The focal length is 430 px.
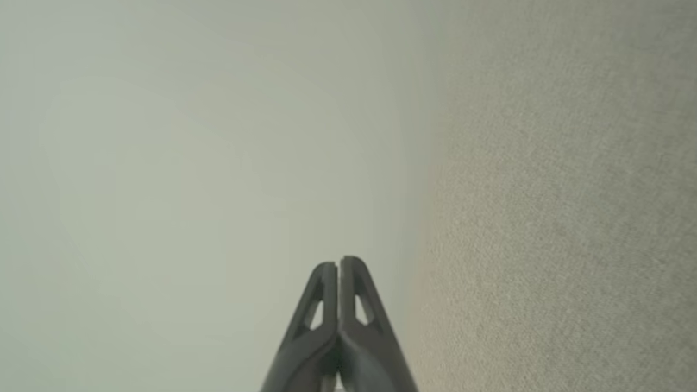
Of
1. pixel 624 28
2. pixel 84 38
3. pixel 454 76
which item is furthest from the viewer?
pixel 84 38

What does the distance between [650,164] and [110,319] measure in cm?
93.6

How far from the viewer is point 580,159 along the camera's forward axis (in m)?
0.190

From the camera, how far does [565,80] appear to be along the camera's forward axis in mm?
205

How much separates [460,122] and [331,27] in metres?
0.408

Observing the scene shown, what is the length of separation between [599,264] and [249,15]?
62.6 cm

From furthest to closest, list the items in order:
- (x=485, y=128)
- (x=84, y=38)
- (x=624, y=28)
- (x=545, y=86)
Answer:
(x=84, y=38)
(x=485, y=128)
(x=545, y=86)
(x=624, y=28)

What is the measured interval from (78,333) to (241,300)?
1.131 feet

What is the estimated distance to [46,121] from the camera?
0.687 m

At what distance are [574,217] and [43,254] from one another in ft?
2.922

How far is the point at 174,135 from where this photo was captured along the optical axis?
716 millimetres

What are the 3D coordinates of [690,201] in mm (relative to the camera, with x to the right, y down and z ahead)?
(109, 2, 138)

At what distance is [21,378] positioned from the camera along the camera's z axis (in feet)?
2.828

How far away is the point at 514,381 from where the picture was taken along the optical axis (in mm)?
227

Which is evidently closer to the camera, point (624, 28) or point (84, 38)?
point (624, 28)

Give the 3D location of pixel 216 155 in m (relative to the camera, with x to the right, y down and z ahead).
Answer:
(-0.229, -0.068, 0.735)

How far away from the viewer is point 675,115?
14.6cm

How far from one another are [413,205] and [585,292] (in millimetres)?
611

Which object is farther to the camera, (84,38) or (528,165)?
(84,38)

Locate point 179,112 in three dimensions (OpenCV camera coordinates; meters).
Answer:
(-0.278, -0.135, 0.704)

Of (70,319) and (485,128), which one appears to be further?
(70,319)

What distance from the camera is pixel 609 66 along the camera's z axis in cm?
17.8

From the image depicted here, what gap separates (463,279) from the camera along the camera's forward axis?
1.018ft
